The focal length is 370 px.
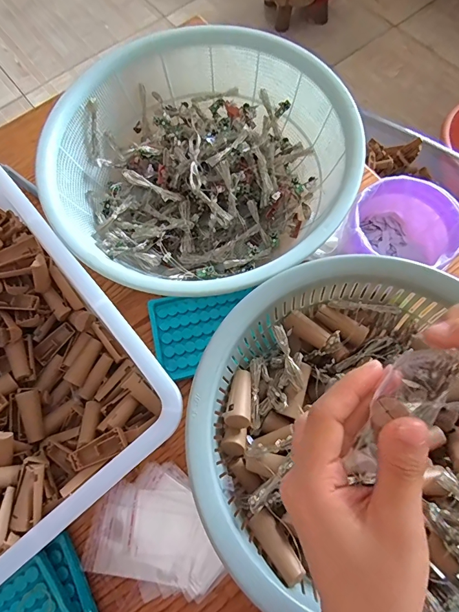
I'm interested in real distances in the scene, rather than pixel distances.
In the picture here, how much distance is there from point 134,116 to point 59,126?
10.4cm

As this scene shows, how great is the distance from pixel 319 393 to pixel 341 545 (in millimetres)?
178

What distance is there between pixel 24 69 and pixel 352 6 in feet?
3.816

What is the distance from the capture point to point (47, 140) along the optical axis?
39.2 cm

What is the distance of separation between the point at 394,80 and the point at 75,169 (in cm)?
121.7

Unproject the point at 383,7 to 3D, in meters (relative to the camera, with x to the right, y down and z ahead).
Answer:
(0.544, -1.053, 1.318)

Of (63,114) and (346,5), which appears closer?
(63,114)

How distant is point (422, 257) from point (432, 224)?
3.9 centimetres

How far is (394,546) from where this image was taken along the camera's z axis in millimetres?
157

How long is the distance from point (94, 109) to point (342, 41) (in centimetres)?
132.1

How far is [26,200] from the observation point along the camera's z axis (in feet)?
1.216

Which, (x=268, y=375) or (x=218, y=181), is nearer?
(x=268, y=375)

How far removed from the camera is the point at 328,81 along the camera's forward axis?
400mm

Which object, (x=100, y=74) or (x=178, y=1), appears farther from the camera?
(x=178, y=1)

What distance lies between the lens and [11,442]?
35.7 cm

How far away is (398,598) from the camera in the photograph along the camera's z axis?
0.154 m

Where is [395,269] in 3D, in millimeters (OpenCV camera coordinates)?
(146, -32, 327)

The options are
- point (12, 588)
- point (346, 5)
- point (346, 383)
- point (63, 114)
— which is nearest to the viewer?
point (346, 383)

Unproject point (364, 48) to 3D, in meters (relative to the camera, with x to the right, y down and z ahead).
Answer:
(0.486, -0.922, 1.341)

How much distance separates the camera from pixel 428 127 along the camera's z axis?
119.6 cm

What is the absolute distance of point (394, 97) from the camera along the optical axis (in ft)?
4.033

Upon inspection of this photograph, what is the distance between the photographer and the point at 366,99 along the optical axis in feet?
4.192

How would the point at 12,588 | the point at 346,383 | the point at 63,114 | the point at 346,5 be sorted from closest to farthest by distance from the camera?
the point at 346,383, the point at 12,588, the point at 63,114, the point at 346,5
